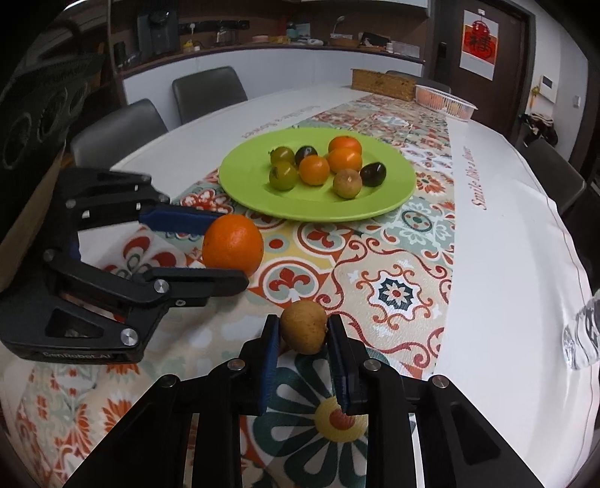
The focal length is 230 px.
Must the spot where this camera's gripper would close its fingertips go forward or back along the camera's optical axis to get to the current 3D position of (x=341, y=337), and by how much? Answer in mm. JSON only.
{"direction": "back", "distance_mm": 35}

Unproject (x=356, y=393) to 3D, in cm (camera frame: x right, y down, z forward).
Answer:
(1.7, 4.5, 6.6)

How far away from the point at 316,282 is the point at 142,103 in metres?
0.942

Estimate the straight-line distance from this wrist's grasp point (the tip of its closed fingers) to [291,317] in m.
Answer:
0.019

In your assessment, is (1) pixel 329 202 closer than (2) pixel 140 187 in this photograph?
No

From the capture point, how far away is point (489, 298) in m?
0.147

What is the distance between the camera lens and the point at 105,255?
17.9 cm

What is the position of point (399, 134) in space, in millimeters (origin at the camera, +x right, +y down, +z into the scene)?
(183, -236, 369)

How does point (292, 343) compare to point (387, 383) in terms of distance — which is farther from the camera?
point (292, 343)

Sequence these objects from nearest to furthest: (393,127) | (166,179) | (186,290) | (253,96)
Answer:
1. (186,290)
2. (166,179)
3. (393,127)
4. (253,96)

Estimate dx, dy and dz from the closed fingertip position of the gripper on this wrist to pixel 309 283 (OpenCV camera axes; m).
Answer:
(0.003, -0.019, 0.031)

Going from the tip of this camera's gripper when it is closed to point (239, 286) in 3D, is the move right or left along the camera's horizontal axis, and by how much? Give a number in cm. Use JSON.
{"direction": "left", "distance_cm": 3.7}

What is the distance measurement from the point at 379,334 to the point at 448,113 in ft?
2.863

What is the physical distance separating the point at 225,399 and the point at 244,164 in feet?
0.815

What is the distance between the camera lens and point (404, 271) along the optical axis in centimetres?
16.6

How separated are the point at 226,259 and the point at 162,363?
0.280 feet

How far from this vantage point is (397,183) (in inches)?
8.52

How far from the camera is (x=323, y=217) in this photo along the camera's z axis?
0.173 m

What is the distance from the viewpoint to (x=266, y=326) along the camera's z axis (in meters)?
0.106

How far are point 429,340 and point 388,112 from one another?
59.6cm

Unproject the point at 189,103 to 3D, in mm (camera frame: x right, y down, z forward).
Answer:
(-503, -682, 754)

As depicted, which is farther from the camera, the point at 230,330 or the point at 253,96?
the point at 253,96

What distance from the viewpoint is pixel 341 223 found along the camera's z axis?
199 mm

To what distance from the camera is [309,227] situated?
0.196m

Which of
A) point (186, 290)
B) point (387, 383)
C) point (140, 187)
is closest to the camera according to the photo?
point (387, 383)

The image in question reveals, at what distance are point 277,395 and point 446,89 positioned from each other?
1343 mm

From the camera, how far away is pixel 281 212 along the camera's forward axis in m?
0.178
